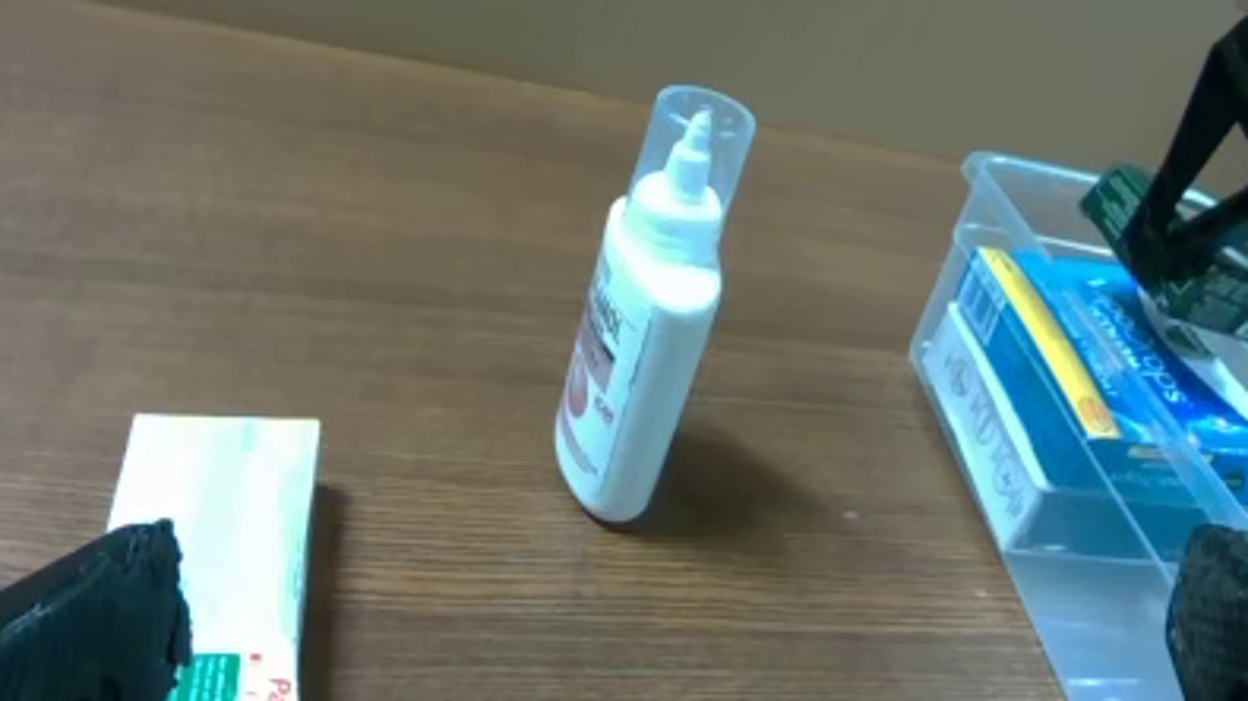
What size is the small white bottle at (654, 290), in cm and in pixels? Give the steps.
Real span ≈ 13.9 cm
Endpoints: (595, 515), (708, 91)
Apparent span = √((708 − 595)² + (515 − 91)²) = 439 px
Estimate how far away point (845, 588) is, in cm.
33.6
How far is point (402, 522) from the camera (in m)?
0.31
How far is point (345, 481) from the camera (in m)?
0.32
